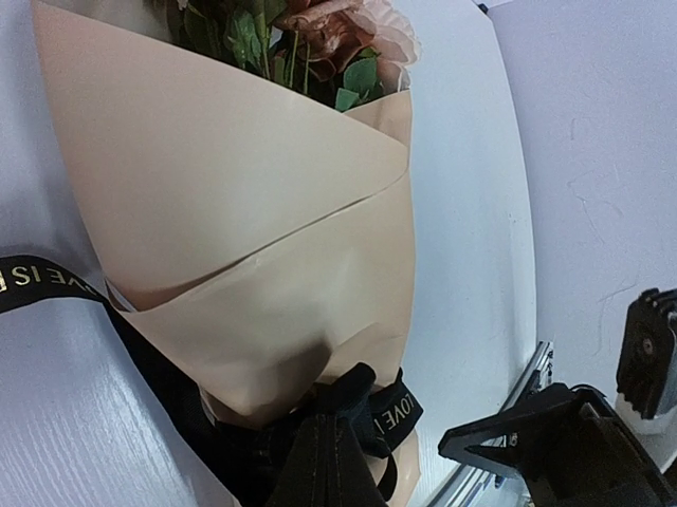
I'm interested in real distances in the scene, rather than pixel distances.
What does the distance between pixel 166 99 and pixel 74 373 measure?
12.5cm

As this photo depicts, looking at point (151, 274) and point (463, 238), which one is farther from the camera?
point (463, 238)

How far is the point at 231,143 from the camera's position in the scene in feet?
0.234

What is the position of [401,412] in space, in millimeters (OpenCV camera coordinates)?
(38, 88, 175)

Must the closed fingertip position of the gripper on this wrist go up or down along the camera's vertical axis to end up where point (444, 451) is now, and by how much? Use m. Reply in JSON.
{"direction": "down", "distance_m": 0.054}

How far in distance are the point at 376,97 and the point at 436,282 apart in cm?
19.4

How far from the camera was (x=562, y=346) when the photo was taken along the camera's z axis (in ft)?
2.115

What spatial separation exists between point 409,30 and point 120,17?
15.7 centimetres

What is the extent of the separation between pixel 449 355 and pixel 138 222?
343mm

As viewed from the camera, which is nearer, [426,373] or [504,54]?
[426,373]

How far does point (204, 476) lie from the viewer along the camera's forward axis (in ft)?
0.513

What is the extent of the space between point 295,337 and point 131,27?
6.49 inches

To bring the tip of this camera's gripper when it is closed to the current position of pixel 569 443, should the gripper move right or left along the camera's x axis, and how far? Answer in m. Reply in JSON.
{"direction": "right", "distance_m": 0.132}

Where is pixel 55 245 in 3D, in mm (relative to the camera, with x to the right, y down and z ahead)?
(-112, -1, 117)

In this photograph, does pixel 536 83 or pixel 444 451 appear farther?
pixel 536 83

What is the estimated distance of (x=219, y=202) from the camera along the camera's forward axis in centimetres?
7.6

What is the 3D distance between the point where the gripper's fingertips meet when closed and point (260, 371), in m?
0.027

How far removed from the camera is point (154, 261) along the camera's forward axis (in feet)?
0.256

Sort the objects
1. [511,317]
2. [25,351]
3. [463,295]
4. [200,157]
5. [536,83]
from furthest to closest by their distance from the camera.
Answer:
[536,83] → [511,317] → [463,295] → [25,351] → [200,157]

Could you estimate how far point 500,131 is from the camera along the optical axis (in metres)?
0.518

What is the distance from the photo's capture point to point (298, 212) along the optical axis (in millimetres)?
87

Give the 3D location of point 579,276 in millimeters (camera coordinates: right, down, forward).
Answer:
(500, 59, 602)

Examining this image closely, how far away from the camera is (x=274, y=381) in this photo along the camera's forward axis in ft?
0.354

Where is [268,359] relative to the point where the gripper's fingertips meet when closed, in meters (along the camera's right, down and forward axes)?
(-0.019, -0.018, 0.009)

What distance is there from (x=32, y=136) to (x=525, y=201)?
27.19 inches

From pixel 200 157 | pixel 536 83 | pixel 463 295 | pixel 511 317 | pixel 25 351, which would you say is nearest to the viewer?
pixel 200 157

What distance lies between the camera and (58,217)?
11.9 cm
